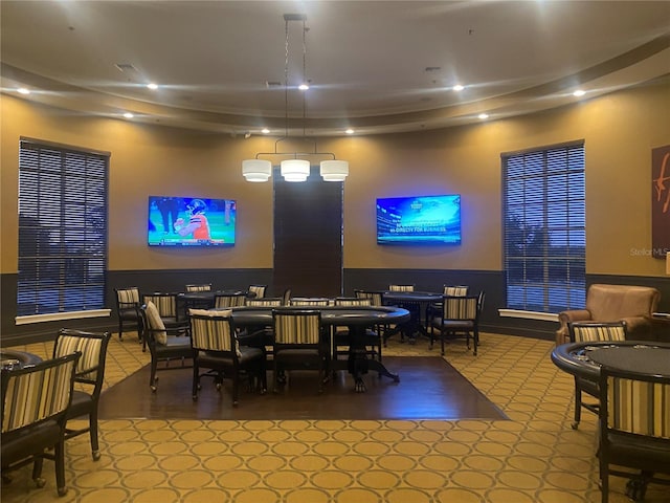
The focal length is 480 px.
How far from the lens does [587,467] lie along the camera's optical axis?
3219 millimetres

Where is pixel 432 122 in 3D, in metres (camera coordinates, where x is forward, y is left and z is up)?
(9.08, -1.86, 2.46)

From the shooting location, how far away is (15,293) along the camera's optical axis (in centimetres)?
744

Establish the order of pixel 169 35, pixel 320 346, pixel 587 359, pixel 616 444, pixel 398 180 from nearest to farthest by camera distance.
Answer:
pixel 616 444 → pixel 587 359 → pixel 320 346 → pixel 169 35 → pixel 398 180

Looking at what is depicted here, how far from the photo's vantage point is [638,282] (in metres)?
6.84

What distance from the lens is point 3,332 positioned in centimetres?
735

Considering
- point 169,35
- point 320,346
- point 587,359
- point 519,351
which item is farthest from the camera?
point 519,351

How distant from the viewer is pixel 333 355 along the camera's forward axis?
554cm

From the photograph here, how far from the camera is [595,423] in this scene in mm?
4020

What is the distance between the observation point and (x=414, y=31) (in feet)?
19.5

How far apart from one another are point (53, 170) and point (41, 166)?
0.21 metres

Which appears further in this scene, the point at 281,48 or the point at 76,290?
the point at 76,290

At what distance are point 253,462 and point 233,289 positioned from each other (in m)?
6.80

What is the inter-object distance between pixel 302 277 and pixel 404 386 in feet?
16.9

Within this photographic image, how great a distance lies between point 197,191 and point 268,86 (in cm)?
279

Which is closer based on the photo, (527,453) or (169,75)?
(527,453)

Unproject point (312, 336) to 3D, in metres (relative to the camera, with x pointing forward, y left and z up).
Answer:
(4.76, 0.22, -0.85)

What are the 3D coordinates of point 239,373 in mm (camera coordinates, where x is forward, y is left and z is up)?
(4773, 960, -1222)

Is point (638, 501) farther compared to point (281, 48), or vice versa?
point (281, 48)

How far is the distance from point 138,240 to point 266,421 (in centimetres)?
606

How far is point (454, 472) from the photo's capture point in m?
3.16

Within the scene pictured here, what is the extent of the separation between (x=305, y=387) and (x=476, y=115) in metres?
5.93

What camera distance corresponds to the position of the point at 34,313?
7828 millimetres
